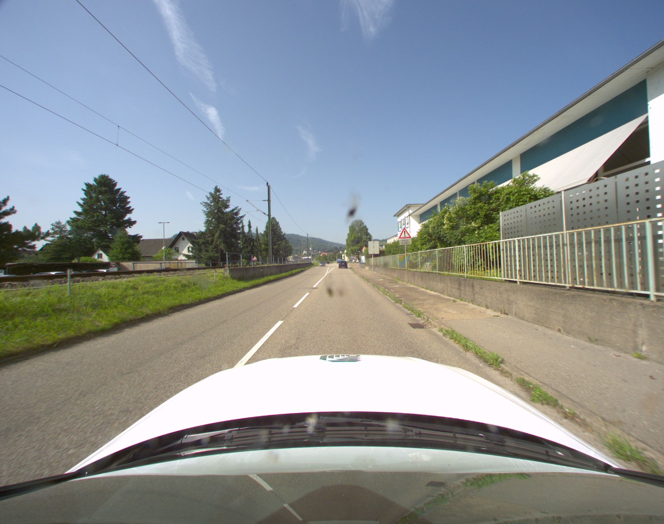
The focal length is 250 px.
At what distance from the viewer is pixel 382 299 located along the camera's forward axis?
32.8 ft

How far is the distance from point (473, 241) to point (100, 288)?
12535 mm

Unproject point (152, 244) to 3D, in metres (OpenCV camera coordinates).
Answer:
(-46.25, -3.91, 62.42)

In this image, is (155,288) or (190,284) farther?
(190,284)

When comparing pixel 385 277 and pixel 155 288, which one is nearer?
pixel 155 288

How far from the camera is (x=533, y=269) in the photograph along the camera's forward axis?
5.71 meters

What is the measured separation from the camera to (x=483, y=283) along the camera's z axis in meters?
7.14

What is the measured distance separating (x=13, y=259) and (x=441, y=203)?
36.2 meters

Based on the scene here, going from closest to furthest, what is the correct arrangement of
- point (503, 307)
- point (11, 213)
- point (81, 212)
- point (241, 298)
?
1. point (503, 307)
2. point (241, 298)
3. point (11, 213)
4. point (81, 212)

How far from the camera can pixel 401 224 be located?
36.7m

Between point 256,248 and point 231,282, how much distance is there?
67.7 metres

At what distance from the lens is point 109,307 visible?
6475mm

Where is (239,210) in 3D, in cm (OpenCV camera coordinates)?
(-2168, -1098, 5560)

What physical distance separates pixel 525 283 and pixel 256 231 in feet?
263

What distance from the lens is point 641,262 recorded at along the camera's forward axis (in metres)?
3.63

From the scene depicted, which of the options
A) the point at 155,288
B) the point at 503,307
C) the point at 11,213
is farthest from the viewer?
the point at 11,213

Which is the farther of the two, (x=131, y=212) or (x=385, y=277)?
(x=131, y=212)

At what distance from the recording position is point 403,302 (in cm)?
871

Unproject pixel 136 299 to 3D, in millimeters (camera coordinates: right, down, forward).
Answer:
(-6032, 1170, 7487)

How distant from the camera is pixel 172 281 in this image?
10329 millimetres

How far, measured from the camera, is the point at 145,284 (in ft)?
29.7

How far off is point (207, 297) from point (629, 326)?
37.7 feet

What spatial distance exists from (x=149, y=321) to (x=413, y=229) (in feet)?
98.0
